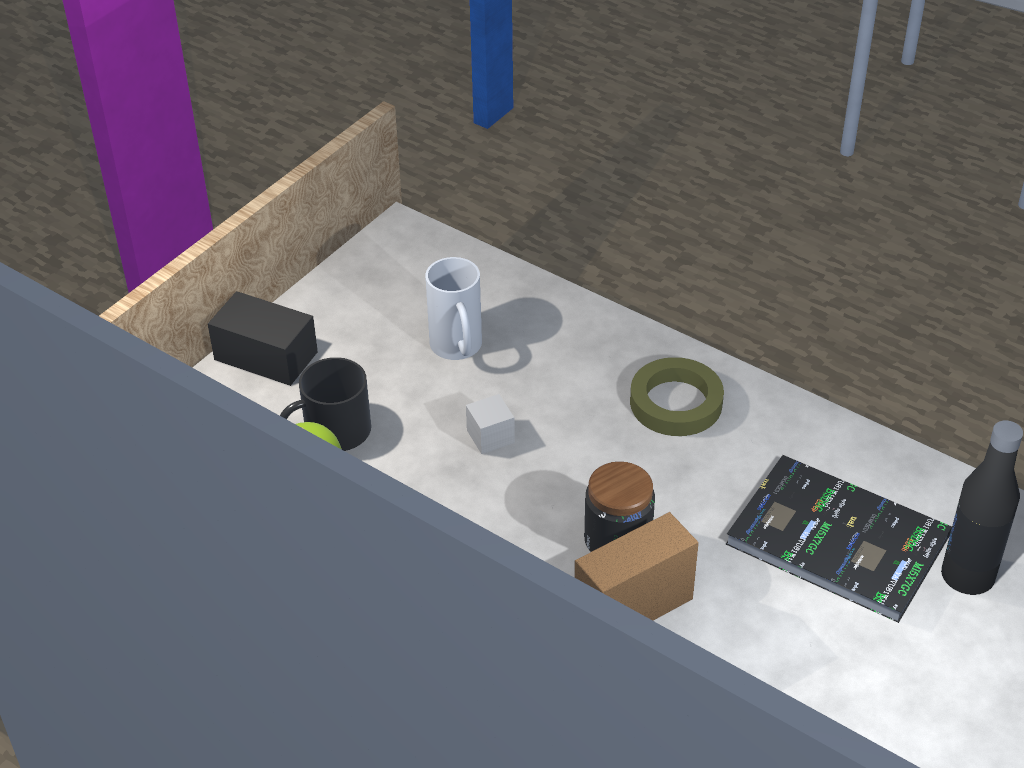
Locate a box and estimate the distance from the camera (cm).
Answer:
(645, 567), 178.6 cm

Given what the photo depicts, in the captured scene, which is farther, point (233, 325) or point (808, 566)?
point (233, 325)

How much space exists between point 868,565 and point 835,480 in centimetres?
12.9

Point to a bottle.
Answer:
[984, 515]

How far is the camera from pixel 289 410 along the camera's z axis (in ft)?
6.57

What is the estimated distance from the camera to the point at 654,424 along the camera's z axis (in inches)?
81.00

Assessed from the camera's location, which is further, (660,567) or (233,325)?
(233,325)

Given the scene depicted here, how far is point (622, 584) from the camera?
1776 mm

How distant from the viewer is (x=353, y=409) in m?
2.01

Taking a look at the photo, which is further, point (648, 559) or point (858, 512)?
point (858, 512)

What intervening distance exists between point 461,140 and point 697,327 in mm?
746

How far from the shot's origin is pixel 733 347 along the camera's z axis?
123.02 inches

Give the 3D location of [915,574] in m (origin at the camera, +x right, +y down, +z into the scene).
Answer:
(0.447, 0.211, 1.877)

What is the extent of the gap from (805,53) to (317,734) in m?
2.62

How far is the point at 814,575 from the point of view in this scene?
188.5 centimetres

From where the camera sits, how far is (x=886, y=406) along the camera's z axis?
3011 millimetres

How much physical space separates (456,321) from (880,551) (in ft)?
1.94

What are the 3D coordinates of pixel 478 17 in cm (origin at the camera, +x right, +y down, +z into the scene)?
(-6.8, -74.2, 343.1)

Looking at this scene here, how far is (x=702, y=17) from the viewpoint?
3.92m
